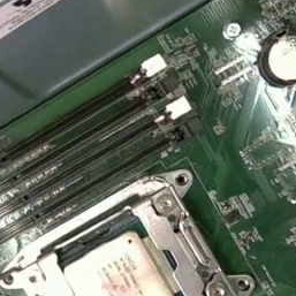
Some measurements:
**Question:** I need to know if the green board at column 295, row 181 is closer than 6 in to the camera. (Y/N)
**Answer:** N.

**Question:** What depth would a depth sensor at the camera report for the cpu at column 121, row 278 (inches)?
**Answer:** 8.0 in.

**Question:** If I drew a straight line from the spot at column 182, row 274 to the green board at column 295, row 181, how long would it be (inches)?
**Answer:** 2.6 in.

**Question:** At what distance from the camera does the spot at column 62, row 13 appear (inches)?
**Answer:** 4.7 in.

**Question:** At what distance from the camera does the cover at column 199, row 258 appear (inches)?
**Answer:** 8.2 in.

